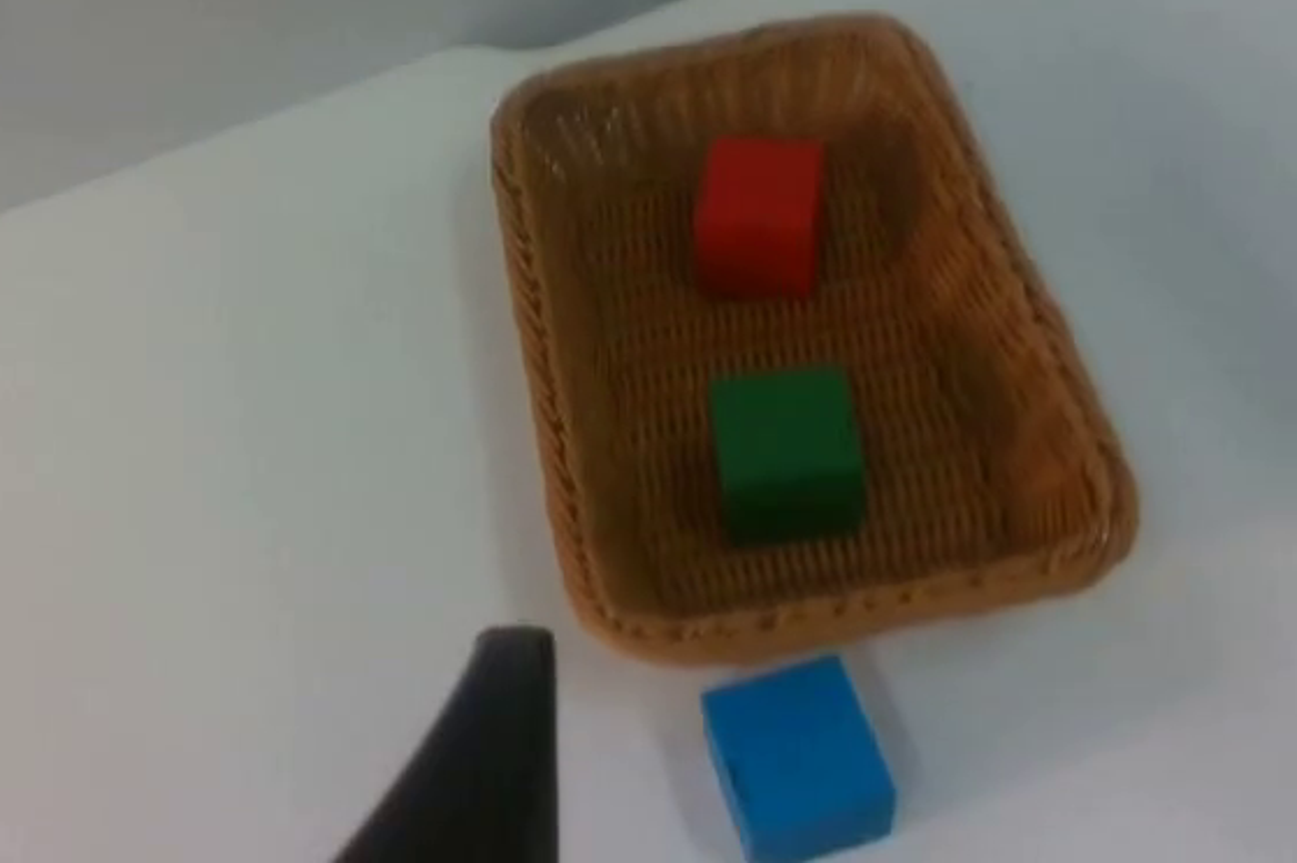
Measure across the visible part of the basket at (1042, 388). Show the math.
Physical size ~ 19.7 cm
Edge pixels: (530, 390), (1045, 290)
Size in the image = sqrt((1045 - 530)**2 + (390 - 290)**2) = 525 px
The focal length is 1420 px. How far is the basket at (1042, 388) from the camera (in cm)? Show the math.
Distance from the camera = focal length * physical size / size in the image = 1420 * 19.7 / 525 = 53.3 cm
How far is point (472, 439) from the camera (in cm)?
60.4
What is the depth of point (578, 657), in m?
0.538
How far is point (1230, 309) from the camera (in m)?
0.596
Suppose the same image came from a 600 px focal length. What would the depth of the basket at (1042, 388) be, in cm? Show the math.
Distance from the camera = focal length * physical size / size in the image = 600 * 19.7 / 525 = 22.5 cm
